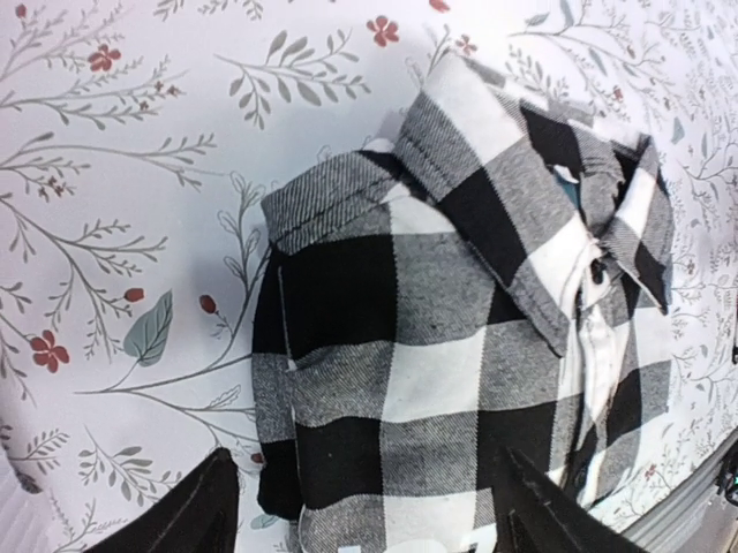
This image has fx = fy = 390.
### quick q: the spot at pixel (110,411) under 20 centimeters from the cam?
yep

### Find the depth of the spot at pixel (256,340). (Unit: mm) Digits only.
143

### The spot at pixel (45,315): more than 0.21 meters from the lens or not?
nope

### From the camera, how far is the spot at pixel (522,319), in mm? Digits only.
138

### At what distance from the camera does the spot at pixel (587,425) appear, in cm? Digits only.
14.8

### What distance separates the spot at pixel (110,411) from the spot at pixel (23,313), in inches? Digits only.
2.2

